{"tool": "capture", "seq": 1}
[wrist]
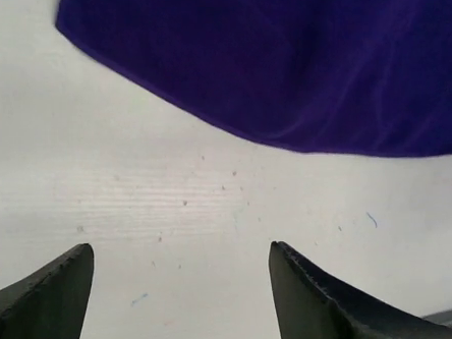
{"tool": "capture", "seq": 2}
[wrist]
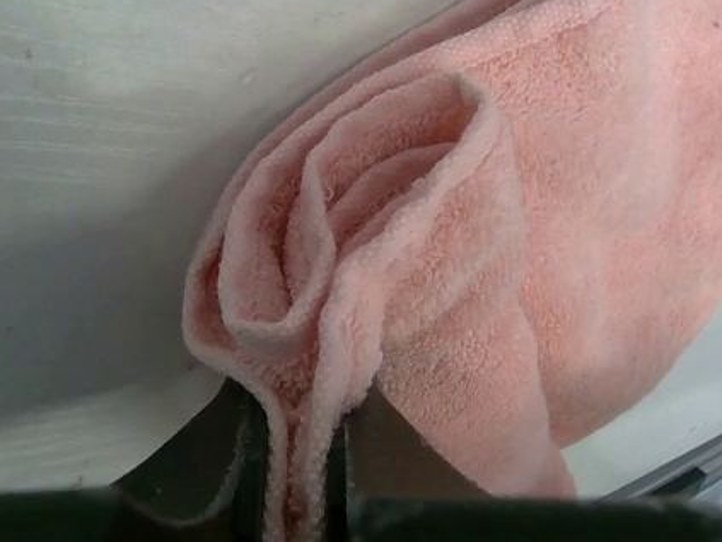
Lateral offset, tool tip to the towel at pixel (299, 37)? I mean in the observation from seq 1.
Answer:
Roughly 9.2 centimetres right for the towel at pixel (299, 37).
